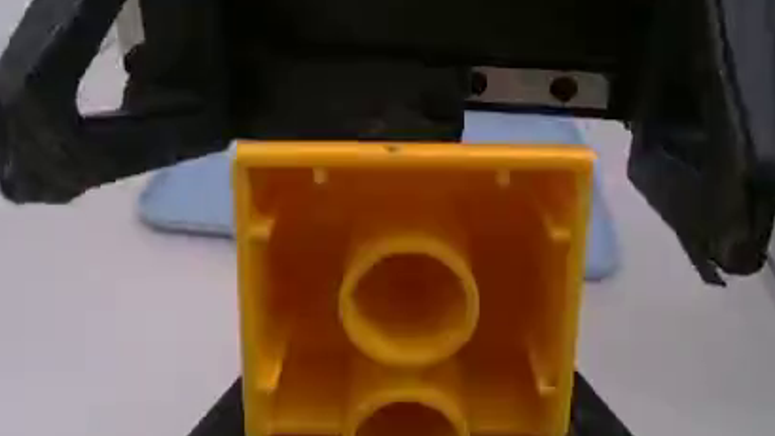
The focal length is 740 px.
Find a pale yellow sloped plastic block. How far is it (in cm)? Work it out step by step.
Position in the image: (412, 272)
Endpoints: (245, 363), (573, 363)
Apparent size = 573 - 245 = 328 px
True size ≈ 3.1 cm
Distance = focal length · true size / apparent size = 740 · 3.1 / 328 = 7.0 cm
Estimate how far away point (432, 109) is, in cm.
15.6
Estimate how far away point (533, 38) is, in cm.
15.1
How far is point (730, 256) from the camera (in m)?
0.082
